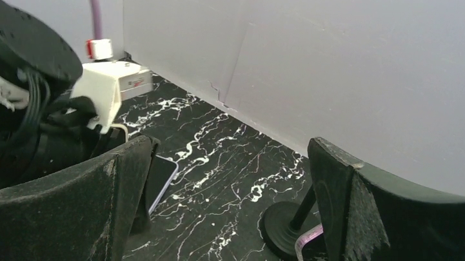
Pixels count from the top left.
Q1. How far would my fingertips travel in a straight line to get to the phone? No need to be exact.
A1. 412 mm.

